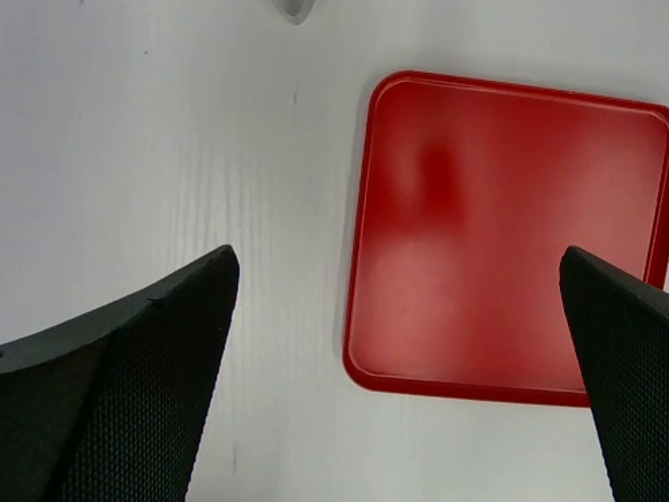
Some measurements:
required lateral move for the tray at (487,176) ... right
tool tip to the tray at (487,176) along axis ... 13 cm
